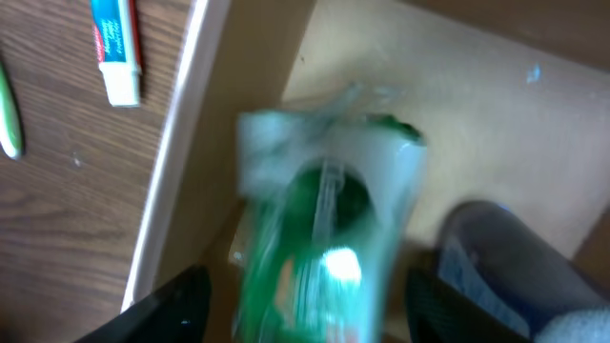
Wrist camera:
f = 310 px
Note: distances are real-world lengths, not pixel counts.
distance from the point at (x=172, y=284) to the point at (x=476, y=295) is roughly 11.2 centimetres
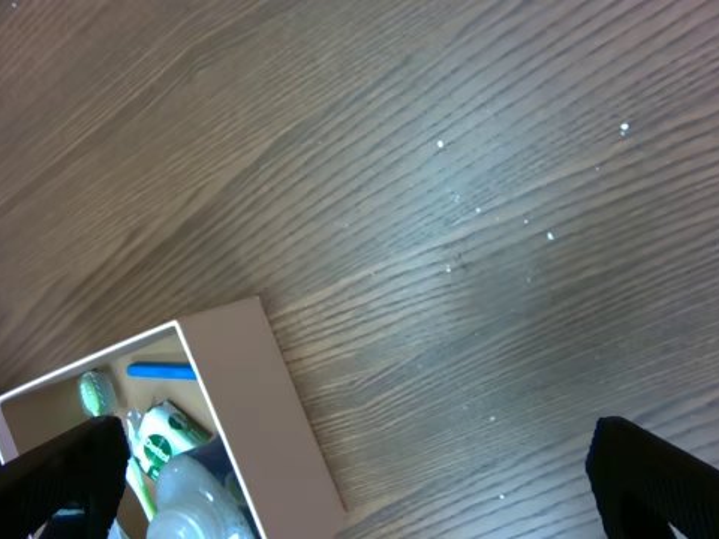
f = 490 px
distance from the point at (x=146, y=424) to the point at (x=508, y=452) is roughly 28.6 centimetres
